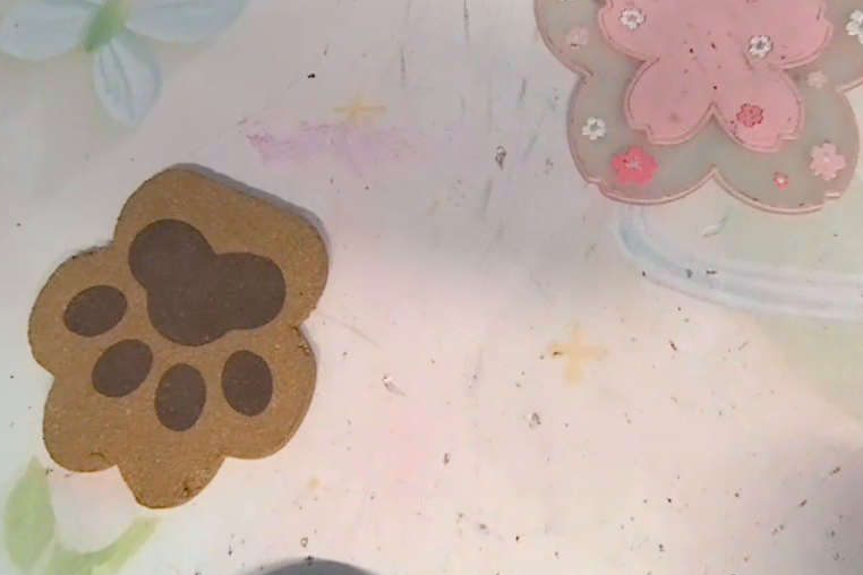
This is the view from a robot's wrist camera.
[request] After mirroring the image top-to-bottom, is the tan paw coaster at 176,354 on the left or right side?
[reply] left
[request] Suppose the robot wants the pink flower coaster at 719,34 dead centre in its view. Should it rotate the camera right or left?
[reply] right
